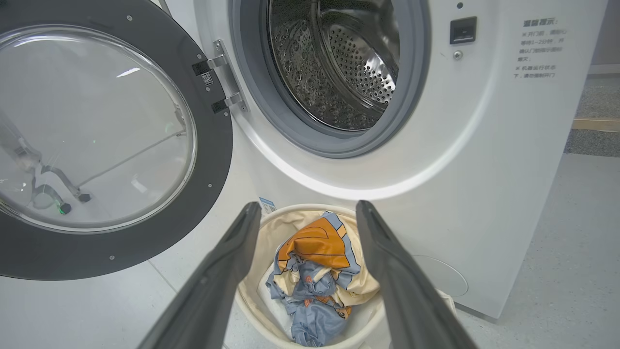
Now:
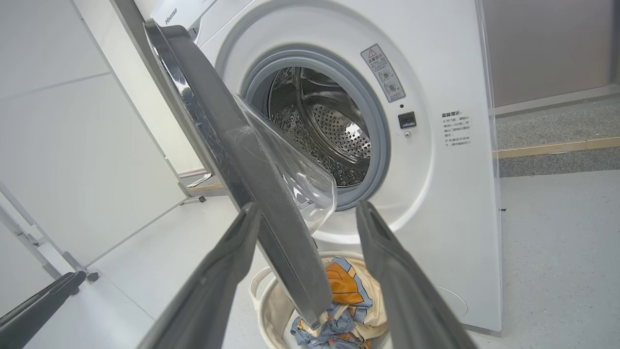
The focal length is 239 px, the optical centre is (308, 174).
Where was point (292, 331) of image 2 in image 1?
[268, 284]
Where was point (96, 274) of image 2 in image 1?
[87, 195]
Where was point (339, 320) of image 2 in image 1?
[318, 283]
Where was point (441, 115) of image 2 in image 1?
[523, 24]
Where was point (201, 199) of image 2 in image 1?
hidden
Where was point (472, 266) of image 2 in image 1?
[493, 247]
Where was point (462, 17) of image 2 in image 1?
out of view
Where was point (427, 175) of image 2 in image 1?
[470, 121]
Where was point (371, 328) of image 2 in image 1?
[354, 295]
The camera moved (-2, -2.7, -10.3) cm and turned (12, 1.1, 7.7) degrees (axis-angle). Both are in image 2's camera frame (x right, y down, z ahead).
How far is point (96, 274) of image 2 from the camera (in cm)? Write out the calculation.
Same point in image 1: (87, 195)
Lens distortion: too large to triangulate
Depth ≈ 162.8 cm
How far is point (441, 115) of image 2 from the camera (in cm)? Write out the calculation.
Same point in image 1: (523, 24)
Lens distortion: too large to triangulate
Depth ≈ 31.6 cm
